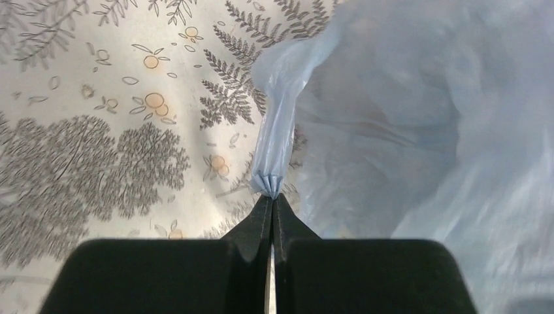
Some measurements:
Query: What depth would a depth sensor at the camera report for pixel 206,252 in centimeters?
Result: The picture puts pixel 206,252 at a depth of 3.3 cm.
Query: How far away does pixel 424,122 sit from the point where this was shot in centimeters?
Result: The distance between the lens and pixel 424,122 is 25.4 cm.
Query: Do you think pixel 100,69 or pixel 402,137 is closer to the camera?
Result: Weighing pixel 100,69 against pixel 402,137 for camera distance, the nearer is pixel 100,69.
